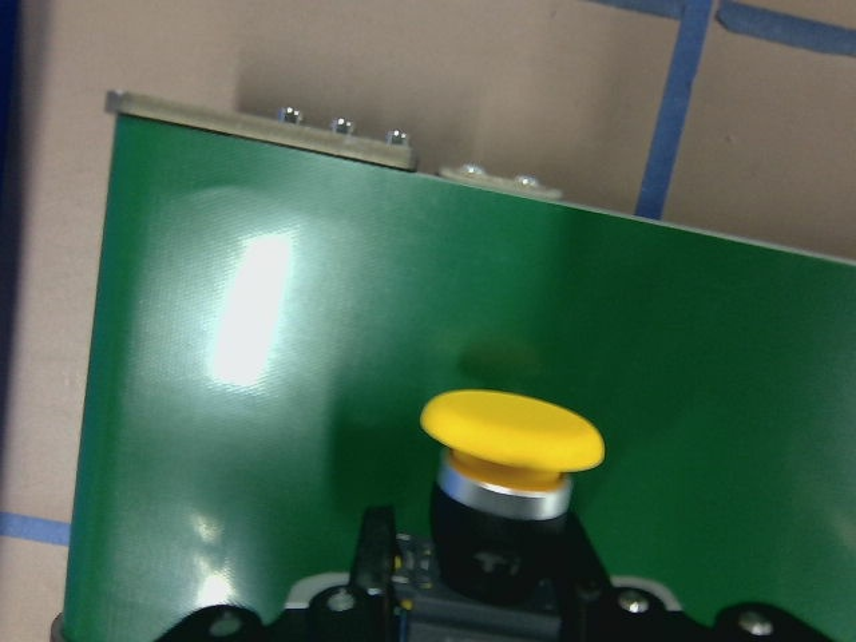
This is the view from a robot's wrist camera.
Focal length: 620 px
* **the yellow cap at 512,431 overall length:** 42 millimetres.
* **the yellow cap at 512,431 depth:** 138 millimetres.
